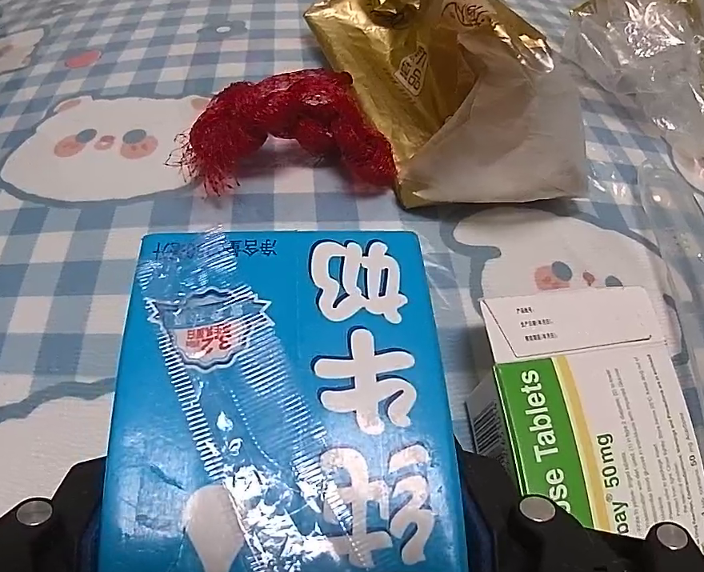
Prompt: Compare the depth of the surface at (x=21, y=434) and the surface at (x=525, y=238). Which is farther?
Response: surface at (x=525, y=238)

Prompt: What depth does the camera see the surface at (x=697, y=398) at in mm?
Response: 143

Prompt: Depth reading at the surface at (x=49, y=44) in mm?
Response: 254

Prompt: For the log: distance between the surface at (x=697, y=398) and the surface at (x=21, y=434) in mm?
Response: 223

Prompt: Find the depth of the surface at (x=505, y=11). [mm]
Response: 147

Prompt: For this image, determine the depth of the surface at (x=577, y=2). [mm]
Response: 273

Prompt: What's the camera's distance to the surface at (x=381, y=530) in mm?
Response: 74

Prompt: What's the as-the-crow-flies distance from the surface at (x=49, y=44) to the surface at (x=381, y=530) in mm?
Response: 339

